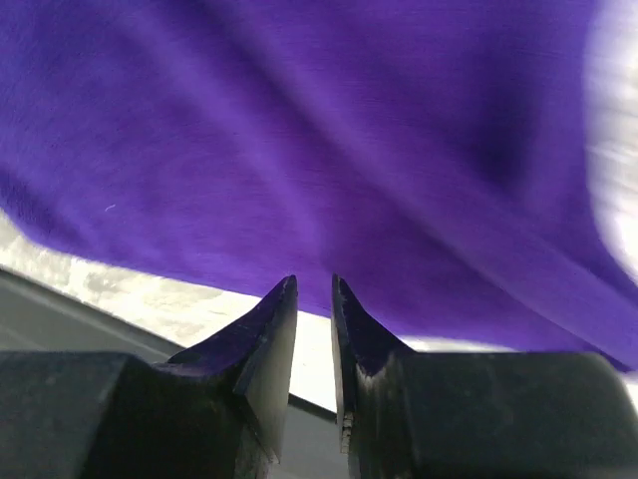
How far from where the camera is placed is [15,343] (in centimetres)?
23.2

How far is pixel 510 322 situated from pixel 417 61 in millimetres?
124

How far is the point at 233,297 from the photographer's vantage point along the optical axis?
0.638 feet

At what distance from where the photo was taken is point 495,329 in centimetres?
18.4

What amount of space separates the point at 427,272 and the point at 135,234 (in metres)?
0.134

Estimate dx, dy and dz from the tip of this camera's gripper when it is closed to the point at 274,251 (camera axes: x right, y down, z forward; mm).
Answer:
(-18, -12, 27)

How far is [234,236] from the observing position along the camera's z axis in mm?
174

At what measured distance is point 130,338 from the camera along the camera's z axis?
0.220 meters

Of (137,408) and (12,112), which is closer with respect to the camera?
(137,408)

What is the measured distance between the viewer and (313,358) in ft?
0.691

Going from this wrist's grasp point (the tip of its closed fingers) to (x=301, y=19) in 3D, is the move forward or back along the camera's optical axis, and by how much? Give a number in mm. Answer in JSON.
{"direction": "back", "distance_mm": 24}

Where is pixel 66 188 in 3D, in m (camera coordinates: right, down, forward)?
(-0.115, -0.022, 0.172)

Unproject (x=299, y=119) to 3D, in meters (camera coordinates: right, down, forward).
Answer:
(-0.010, -0.043, 0.143)

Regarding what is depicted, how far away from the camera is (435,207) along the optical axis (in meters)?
0.154

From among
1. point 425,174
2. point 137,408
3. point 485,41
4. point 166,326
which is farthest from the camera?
point 166,326

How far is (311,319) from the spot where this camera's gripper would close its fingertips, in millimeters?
52

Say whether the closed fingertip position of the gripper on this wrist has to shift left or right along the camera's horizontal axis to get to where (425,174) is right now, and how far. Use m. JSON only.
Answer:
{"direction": "right", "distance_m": 0.042}

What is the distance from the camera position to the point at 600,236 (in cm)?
15.2

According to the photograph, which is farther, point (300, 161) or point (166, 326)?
point (166, 326)

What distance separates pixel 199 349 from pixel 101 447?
4.7 cm

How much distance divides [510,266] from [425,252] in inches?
1.44

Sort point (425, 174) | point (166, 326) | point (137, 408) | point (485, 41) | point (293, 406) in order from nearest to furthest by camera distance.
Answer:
point (137, 408)
point (485, 41)
point (425, 174)
point (166, 326)
point (293, 406)

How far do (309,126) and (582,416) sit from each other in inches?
5.05

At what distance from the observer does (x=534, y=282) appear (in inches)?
6.59

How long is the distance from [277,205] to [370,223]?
3.9cm

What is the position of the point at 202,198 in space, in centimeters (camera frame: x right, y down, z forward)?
(-5.3, -1.7, 16.6)

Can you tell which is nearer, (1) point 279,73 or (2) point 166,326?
(1) point 279,73
